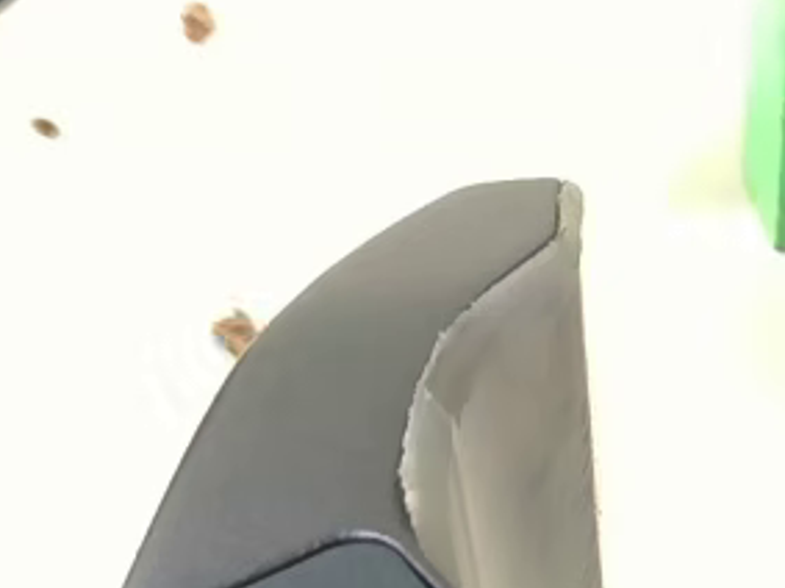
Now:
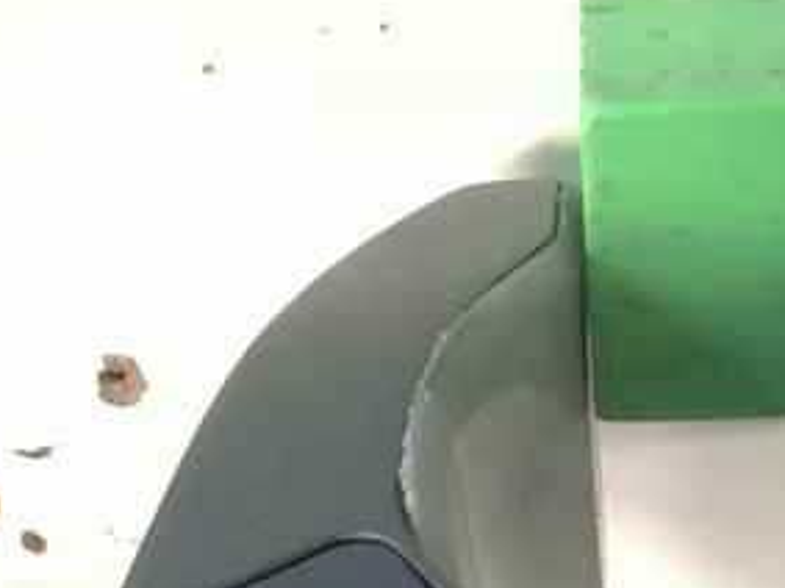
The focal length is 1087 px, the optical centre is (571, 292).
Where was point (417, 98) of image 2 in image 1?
[665, 29]
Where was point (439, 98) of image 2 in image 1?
[680, 30]
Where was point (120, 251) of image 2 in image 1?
[420, 132]
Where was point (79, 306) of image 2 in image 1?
[377, 176]
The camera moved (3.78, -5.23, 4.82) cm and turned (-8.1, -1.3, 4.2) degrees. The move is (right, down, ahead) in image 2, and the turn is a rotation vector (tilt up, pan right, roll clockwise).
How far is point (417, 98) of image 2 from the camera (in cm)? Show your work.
Match in image 1: (665, 29)
Lens distortion: small
Without the rotation = (665, 29) rotated by (8.1, 1.3, -4.2) degrees = (669, -149)
Parallax in x = 669 - 417 = 252 px
Pixels from centre = 669 - 571 = 98 px
Depth = (focal length * move right - pixels from centre * move ahead) / parallax = (1087 * 3.78 - 98 * 4.82) / 252 = (4108.86 - 472.36) / 252 = 3636.5 / 252 = 14.4 cm
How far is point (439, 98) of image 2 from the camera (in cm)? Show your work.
Match in image 1: (680, 30)
Lens distortion: small
Without the rotation = (680, 30) rotated by (8.1, 1.3, -4.2) degrees = (684, -149)
Parallax in y = -149 - 98 = -247 px
Pixels from centre = -149 - 292 = -441 px
Depth = (focal length * move down - pixels from centre * move ahead) / parallax = (1087 * (-5.23) - (-441) * 4.82) / (-247) = (-5685.01 - (-2125.62)) / (-247) = -3559.39 / (-247) = 14.4 cm
